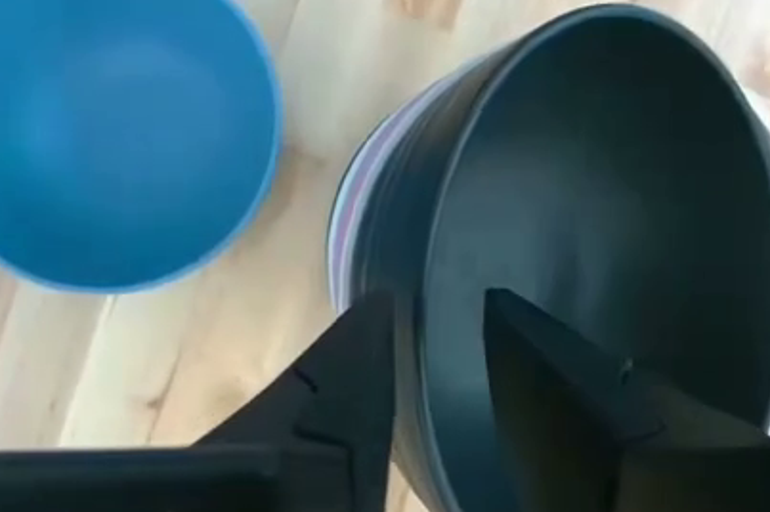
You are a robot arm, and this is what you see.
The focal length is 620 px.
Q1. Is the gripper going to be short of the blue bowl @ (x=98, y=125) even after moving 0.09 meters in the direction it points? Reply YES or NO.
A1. YES.

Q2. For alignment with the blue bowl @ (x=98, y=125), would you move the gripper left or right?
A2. left

